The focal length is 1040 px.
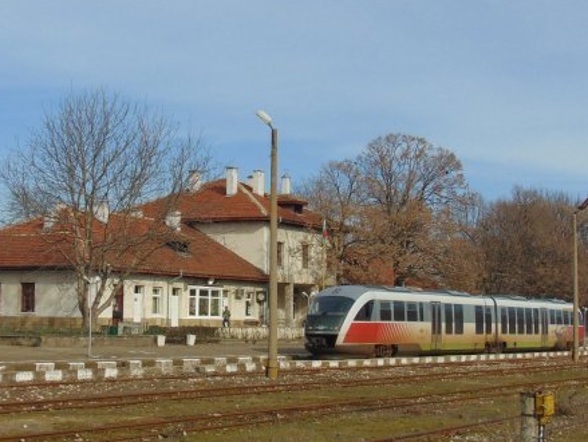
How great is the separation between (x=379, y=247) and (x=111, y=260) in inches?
860

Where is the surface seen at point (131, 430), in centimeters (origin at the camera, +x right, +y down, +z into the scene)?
(-247, 319, 1589)

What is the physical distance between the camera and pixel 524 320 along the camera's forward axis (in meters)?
51.0

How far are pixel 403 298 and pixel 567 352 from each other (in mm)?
20158

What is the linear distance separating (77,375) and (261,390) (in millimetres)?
5592

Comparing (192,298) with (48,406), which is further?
(192,298)

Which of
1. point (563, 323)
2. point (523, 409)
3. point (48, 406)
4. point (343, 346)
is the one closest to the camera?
point (523, 409)

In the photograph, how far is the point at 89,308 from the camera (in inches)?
1916

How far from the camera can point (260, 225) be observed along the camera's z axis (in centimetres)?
6783

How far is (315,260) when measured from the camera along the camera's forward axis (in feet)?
220

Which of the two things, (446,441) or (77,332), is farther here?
(77,332)

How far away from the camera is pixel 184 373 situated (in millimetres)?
29970

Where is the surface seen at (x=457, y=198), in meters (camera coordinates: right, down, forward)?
(11.11, -1.51, 71.74)

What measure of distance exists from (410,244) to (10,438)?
54053 millimetres

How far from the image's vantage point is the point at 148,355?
38.5 meters

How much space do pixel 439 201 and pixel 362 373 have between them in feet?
128

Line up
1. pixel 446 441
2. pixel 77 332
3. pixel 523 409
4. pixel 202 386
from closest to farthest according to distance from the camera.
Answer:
pixel 523 409
pixel 446 441
pixel 202 386
pixel 77 332

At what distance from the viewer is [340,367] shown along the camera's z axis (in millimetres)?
35000

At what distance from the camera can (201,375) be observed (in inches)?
1135

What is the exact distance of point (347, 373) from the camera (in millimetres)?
33219

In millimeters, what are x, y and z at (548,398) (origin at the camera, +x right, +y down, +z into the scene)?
(2552, 1781, 10688)

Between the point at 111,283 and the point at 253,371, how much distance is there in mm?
20980

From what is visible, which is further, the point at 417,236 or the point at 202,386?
the point at 417,236
